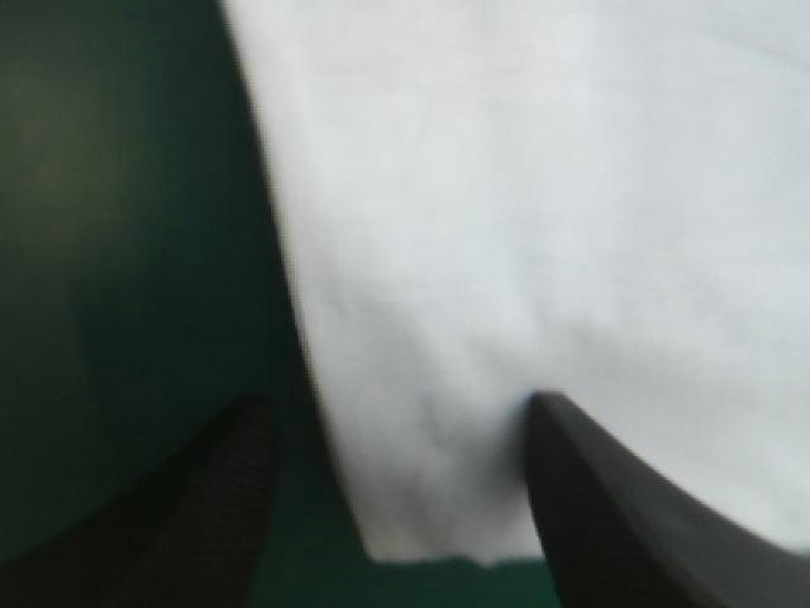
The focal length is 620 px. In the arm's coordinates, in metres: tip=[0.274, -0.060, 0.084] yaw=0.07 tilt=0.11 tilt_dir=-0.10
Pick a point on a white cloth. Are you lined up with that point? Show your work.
White cloth: pixel (533, 193)
Going straight down, the gripper lands at: (408, 434)
Offset right in the image ≈ 0.023 m
Offset up in the image ≈ 0.045 m
Image right, in the arm's axes = (cos(yaw), sin(yaw)) = (cos(0.07), sin(0.07)) = (0.998, 0.070)
Image up, in the arm's axes = (-sin(yaw), cos(yaw)) = (-0.070, 0.998)
Move = offset right × image right + offset up × image up = 0.023 × (0.998, 0.070) + 0.045 × (-0.070, 0.998) = (0.020, 0.047) m
New position = tip + move = (0.274, -0.060) + (0.020, 0.047) = (0.294, -0.013) m
Distance to move = √(0.020² + 0.047²) = 0.051 m
Lined up (within 0.02 m)? 0.051 ≥ 0.02, so no
